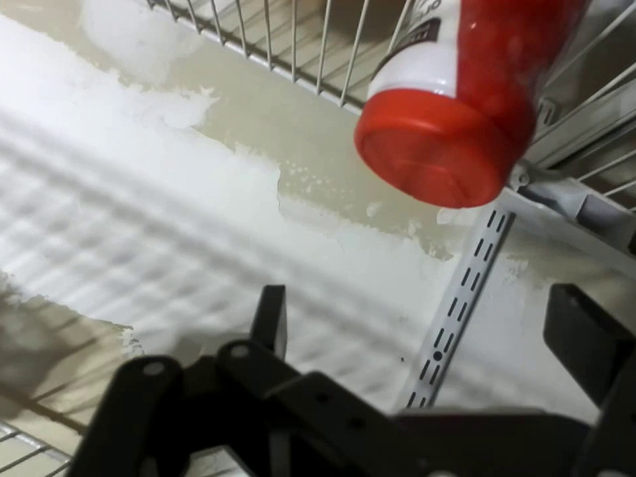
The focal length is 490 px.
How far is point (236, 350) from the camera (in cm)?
11.5
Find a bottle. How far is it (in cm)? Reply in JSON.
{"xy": [503, 59], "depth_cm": 17.0}
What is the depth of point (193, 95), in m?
0.477
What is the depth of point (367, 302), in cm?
45.3
